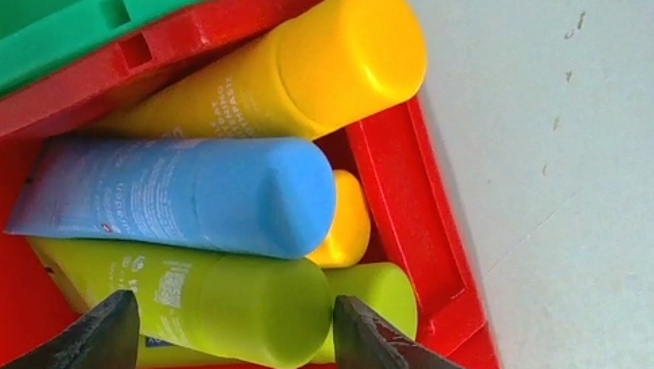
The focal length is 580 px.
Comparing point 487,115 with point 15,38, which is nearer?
point 15,38

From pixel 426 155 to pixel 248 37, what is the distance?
66 mm

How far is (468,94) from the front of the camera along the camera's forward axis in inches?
8.08

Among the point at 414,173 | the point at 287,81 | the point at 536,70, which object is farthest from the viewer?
the point at 536,70

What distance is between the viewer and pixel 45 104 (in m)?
0.147

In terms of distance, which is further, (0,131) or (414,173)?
(414,173)

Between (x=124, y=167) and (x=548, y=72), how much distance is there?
0.446 feet

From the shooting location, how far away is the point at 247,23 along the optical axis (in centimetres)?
14.3

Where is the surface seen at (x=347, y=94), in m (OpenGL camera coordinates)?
(0.004, 0.020, -0.135)

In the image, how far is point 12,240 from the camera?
22.0 centimetres

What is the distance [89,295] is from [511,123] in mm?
154

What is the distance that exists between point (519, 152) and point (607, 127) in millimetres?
26

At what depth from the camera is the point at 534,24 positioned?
0.644 feet

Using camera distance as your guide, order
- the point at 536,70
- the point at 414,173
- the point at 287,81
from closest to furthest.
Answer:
the point at 287,81 → the point at 414,173 → the point at 536,70

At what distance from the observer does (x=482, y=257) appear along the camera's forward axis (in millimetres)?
221

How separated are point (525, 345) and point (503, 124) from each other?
0.281 feet

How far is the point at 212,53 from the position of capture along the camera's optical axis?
0.147 meters

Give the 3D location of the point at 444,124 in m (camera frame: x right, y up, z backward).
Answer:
(0.039, 0.020, -0.210)

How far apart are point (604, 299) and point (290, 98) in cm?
14.6

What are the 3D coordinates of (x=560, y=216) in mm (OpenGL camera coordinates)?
(79, -11, -212)

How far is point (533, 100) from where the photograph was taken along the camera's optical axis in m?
0.203

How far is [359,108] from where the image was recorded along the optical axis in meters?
0.138

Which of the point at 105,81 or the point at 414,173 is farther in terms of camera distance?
the point at 414,173
